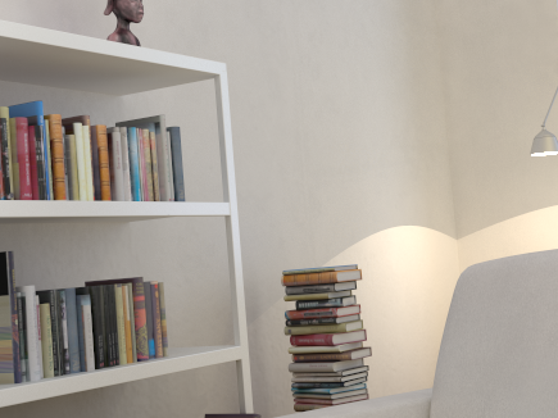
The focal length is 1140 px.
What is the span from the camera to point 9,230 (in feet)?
11.5

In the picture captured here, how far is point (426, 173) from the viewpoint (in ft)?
20.0

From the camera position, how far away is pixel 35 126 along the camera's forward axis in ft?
10.0

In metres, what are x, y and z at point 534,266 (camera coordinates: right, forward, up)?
(0.50, 2.22, -0.11)

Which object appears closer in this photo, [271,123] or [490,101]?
[271,123]

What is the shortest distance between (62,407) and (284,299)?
42.2 inches

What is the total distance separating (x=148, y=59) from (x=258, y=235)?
4.59 ft

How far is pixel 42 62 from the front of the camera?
10.8 ft

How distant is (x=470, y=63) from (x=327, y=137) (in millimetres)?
1451

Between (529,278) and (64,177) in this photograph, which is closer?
(529,278)

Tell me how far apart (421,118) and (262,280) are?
186cm

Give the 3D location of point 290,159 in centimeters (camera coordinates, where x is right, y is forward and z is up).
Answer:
(5, 493, 22)

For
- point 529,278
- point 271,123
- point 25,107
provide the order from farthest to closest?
point 271,123
point 25,107
point 529,278

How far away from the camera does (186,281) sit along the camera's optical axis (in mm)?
4228

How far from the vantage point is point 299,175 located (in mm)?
4981

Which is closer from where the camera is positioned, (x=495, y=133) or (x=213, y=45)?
(x=213, y=45)

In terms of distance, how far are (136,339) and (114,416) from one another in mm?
580

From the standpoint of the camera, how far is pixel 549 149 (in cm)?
538

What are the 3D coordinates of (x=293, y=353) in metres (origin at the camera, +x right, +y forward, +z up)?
(0.05, 4.38, -0.55)

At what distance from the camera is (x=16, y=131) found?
303 centimetres

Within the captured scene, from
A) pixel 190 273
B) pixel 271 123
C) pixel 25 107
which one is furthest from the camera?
pixel 271 123

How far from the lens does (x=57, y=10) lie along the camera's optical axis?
12.4 feet

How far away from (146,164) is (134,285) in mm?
375
